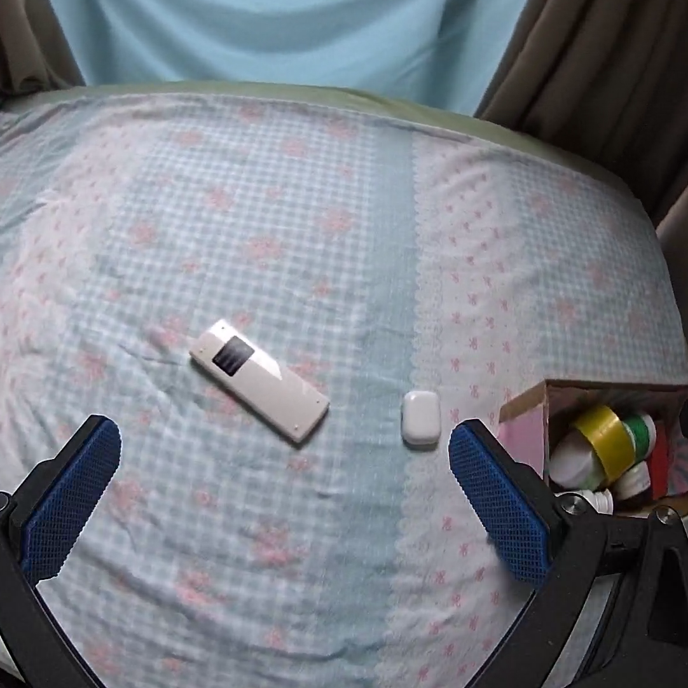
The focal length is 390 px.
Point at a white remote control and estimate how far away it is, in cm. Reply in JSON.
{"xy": [258, 389], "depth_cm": 42.0}
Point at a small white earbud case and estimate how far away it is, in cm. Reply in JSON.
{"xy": [420, 418], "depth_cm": 40.7}
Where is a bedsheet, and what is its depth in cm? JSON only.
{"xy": [222, 251], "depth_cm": 51.8}
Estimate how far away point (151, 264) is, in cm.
50.8
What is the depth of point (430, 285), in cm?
50.3
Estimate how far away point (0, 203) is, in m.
0.575
